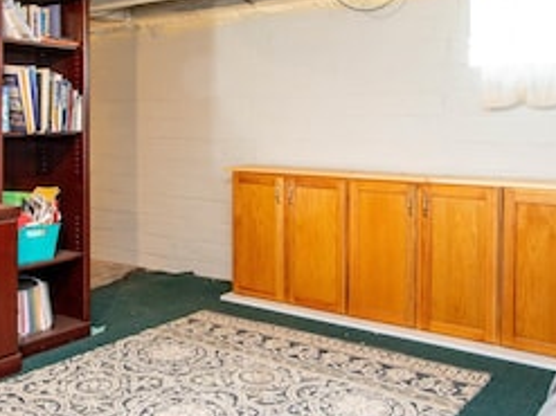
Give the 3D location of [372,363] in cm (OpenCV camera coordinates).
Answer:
(46, 76, 332)

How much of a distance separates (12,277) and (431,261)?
7.23 feet

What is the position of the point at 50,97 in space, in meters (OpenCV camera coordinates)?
(-1.21, -0.59, 3.37)

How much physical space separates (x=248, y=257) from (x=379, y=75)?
1461 mm

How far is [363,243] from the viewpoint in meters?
3.92

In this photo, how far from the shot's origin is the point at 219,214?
5011mm

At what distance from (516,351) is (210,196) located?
2462mm

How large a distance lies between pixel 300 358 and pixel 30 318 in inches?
55.5

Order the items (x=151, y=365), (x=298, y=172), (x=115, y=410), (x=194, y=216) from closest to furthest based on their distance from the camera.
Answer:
(x=115, y=410)
(x=151, y=365)
(x=298, y=172)
(x=194, y=216)

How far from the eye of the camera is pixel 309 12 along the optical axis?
173 inches

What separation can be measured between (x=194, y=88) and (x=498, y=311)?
2.74 m

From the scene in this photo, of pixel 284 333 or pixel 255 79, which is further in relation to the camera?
pixel 255 79

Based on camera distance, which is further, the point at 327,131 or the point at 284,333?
the point at 327,131

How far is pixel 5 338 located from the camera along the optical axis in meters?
3.03

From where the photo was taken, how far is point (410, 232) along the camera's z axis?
12.4 feet

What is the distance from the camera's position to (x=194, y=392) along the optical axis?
9.52 feet

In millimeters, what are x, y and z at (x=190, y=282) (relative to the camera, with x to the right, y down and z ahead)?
(-669, 545, 4906)

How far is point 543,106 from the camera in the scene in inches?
145

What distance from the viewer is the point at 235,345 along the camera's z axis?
11.5ft

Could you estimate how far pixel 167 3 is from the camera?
4.90 m

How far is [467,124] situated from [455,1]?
0.74 metres

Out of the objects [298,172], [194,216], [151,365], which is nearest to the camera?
[151,365]
